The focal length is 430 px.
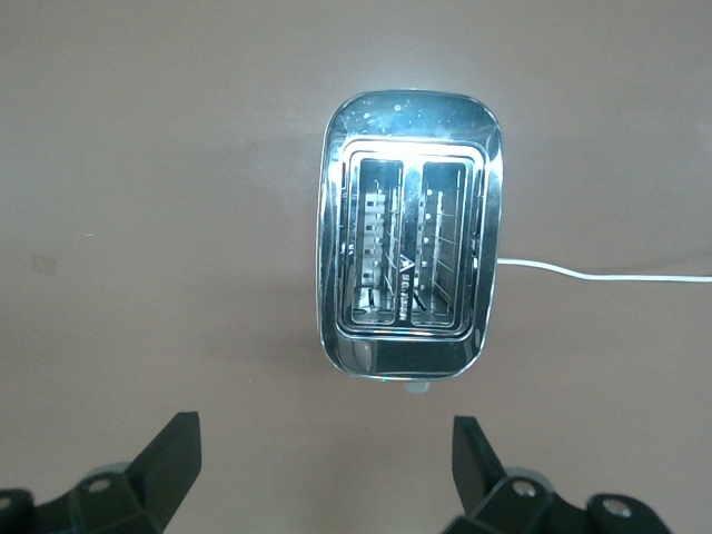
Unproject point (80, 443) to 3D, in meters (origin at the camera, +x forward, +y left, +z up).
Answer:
(0.585, 0.382, -0.240)

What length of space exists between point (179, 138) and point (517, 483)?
0.538 metres

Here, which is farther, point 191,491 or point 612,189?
point 191,491

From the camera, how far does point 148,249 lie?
0.546 meters

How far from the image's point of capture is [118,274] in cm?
55.1

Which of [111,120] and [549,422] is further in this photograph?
[549,422]

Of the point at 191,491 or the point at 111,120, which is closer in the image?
the point at 111,120

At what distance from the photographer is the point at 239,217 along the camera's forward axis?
0.540m

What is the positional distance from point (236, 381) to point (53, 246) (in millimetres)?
290

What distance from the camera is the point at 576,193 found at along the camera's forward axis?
0.536 m

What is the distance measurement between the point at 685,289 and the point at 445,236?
38.2 cm

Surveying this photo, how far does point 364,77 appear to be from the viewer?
516 millimetres

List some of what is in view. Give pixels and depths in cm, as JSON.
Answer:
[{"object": "toaster", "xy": [409, 245], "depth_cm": 36.4}]

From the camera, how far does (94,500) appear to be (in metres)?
0.100

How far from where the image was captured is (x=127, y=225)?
21.31 inches

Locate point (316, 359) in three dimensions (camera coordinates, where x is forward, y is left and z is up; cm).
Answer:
(56.9, 5.6, -12.0)

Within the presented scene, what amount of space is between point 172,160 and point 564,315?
1.759 ft

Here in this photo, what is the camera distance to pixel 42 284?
552 millimetres
